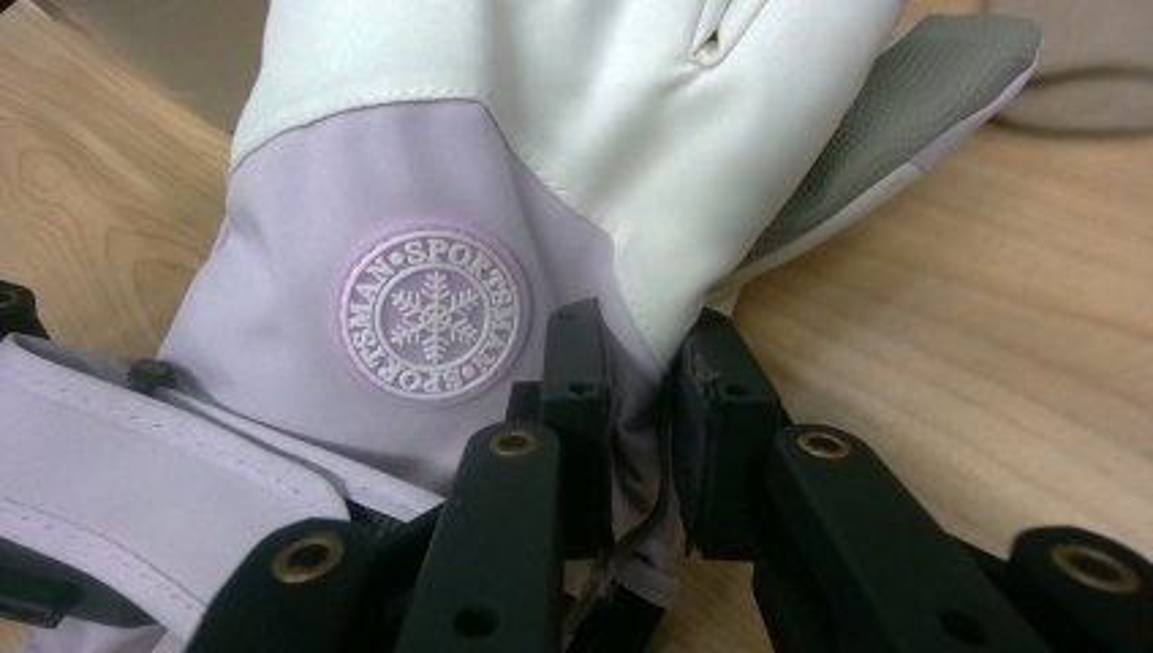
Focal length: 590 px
To grasp the round snowflake badge, what opening width is needed, in centimetres?

2.8 centimetres

